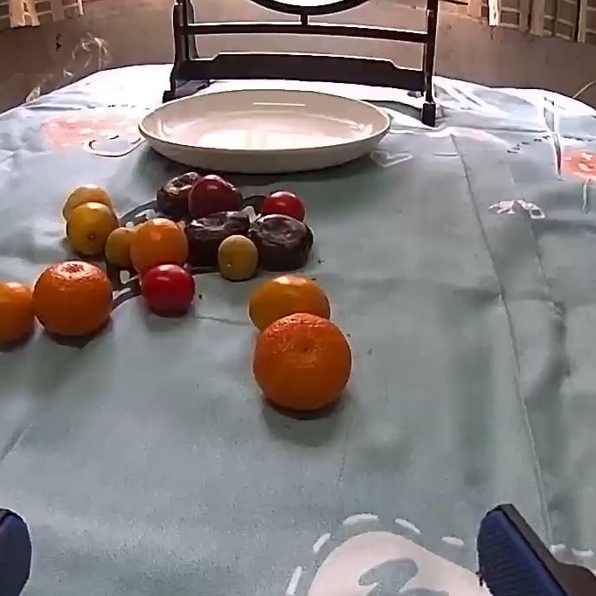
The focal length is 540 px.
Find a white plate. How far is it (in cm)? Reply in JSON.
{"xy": [242, 129], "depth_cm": 55.6}
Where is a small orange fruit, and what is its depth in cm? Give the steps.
Position in the image: (300, 354)
Endpoints: (253, 355), (350, 369)
Apparent size = sqrt((350 - 253)^2 + (369 - 355)^2) = 98 px
True size: about 4.4 cm
Depth = focal length * true size / apparent size = 540 * 4.4 / 98 = 24.2 cm
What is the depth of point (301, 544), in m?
0.186
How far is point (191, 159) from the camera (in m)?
0.448
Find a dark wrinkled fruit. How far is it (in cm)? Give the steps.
Position in the image: (286, 239)
Endpoints: (255, 242), (312, 242)
Apparent size = 312 - 255 = 57 px
True size: about 3.7 cm
Depth = focal length * true size / apparent size = 540 * 3.7 / 57 = 35.1 cm
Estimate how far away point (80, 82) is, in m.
0.817
